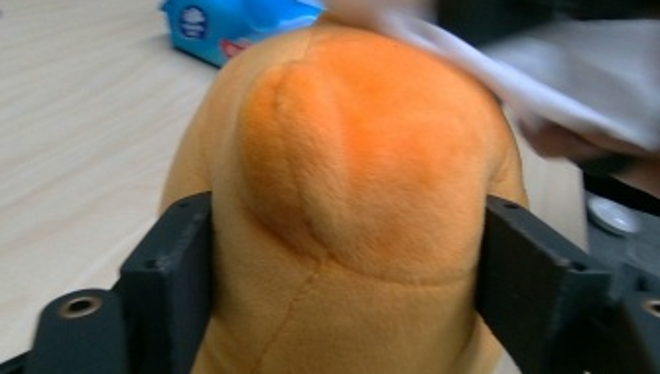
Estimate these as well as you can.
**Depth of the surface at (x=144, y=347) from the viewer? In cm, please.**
6.7 cm.

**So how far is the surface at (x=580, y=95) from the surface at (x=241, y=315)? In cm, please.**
9.9 cm.

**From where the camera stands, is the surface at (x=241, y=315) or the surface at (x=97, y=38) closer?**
The surface at (x=241, y=315).

